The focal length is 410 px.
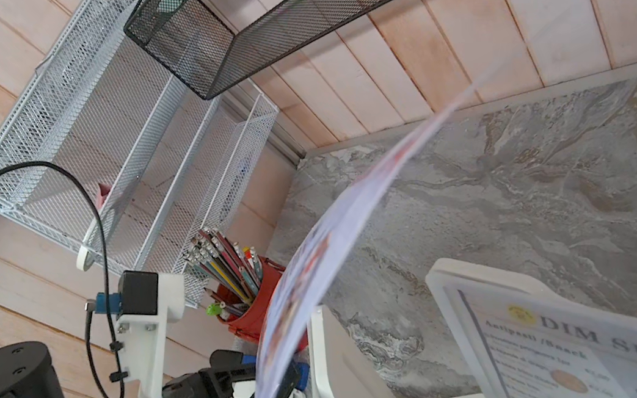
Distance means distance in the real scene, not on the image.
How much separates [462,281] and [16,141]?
48.7 cm

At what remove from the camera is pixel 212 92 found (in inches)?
21.80

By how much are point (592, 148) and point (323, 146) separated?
17.87 inches

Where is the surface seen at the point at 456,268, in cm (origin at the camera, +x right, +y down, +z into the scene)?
(7.4, 3.7, 23.9)

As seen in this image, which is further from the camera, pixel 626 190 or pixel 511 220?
pixel 511 220

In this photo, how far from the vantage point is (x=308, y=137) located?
82.3 centimetres

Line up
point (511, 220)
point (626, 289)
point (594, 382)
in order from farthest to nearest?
point (511, 220)
point (626, 289)
point (594, 382)

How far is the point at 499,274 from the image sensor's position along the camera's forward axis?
0.225 m

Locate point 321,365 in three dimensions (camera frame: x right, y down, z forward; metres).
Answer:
(0.000, 0.102, 0.264)

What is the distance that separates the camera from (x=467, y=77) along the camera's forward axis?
59.6cm

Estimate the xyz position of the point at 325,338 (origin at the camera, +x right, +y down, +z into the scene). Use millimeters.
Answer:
(2, 89, 276)

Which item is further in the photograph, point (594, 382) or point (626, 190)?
point (626, 190)

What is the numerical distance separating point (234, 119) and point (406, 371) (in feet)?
1.470

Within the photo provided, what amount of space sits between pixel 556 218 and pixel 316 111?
1.381 feet

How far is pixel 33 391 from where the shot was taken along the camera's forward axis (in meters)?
0.182

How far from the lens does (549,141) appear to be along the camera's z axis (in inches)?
19.74

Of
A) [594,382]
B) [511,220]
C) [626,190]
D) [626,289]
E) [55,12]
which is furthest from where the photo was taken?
[55,12]

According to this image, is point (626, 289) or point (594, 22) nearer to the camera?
point (626, 289)

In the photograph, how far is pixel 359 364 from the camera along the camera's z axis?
335 mm

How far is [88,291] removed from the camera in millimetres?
571

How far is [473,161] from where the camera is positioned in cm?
55.4

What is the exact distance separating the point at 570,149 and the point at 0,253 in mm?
703

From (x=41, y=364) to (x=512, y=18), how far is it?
55.1 cm
